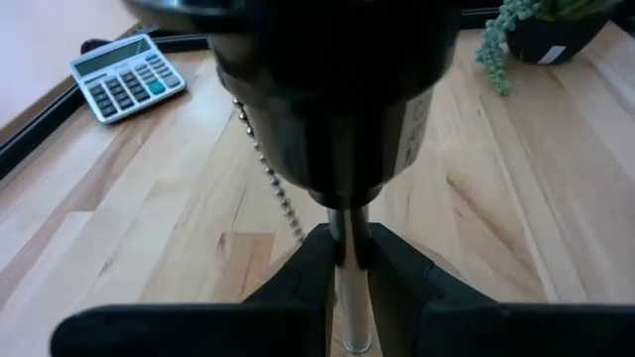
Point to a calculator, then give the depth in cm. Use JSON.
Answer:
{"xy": [127, 73], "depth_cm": 45.2}

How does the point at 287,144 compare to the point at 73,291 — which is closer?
the point at 287,144

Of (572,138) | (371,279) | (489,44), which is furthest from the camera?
(489,44)

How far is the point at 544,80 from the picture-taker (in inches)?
13.93

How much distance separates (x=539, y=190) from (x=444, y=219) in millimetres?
82

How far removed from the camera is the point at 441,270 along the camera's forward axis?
0.07 m

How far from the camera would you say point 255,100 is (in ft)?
0.19

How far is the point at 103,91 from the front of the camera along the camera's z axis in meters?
0.43

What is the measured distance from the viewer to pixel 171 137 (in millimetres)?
375

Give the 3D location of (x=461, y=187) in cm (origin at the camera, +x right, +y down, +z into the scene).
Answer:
(11.8, 0.6, 26.7)

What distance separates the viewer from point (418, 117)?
63 millimetres

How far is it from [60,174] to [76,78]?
0.17 meters

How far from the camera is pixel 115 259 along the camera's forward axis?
265 millimetres

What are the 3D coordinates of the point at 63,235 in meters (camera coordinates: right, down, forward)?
(-0.235, 0.050, 0.291)

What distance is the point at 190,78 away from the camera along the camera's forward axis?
47.1 centimetres

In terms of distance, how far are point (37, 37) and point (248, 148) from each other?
2.286 ft

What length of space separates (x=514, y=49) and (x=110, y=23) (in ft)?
2.55

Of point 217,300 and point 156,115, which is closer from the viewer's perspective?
point 217,300
